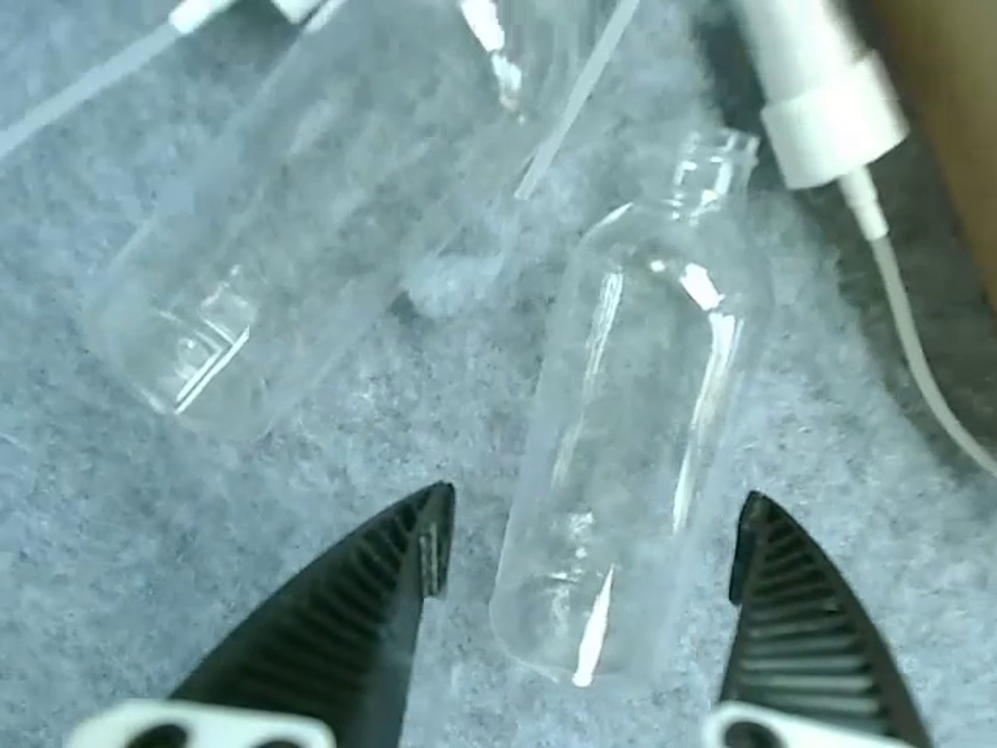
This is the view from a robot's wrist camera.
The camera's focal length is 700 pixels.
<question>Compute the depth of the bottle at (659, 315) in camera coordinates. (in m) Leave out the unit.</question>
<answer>0.161</answer>
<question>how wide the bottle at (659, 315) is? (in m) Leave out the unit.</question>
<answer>0.046</answer>
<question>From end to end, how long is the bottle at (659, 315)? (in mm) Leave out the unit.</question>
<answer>143</answer>
